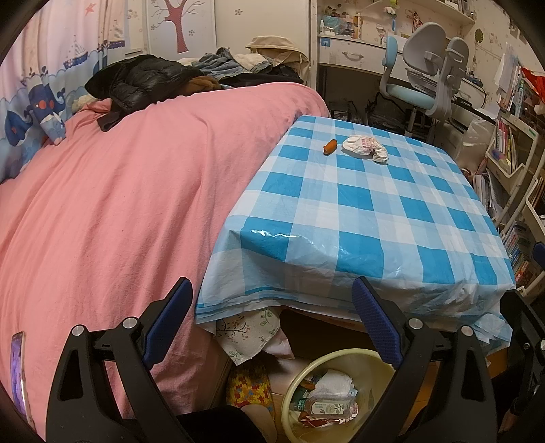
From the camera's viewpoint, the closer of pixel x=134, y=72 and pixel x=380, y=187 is pixel x=380, y=187.
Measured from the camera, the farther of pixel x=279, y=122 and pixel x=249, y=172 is pixel x=279, y=122.
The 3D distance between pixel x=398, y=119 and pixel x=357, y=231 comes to 1689 millimeters.
